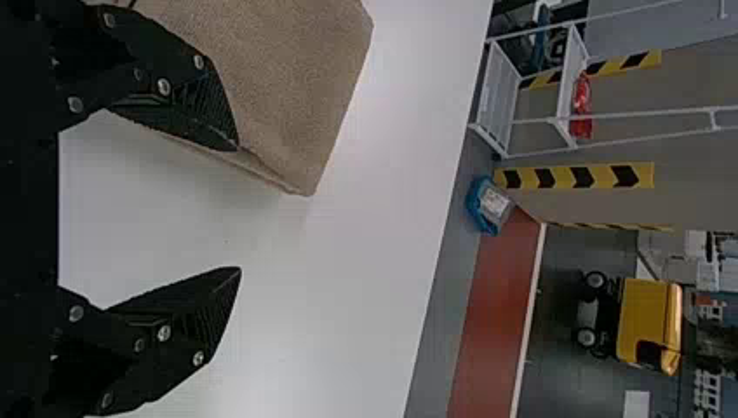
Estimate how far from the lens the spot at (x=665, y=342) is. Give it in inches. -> Approximately 123.0 in.
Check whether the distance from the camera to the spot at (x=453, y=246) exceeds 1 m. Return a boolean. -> True
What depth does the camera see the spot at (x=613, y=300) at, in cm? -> Around 355.7 cm.
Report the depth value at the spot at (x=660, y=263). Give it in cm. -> Roughly 578.1 cm.
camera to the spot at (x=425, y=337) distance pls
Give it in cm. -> 192.8 cm.
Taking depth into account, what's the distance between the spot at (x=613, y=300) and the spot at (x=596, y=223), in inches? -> Estimated: 58.5 in.
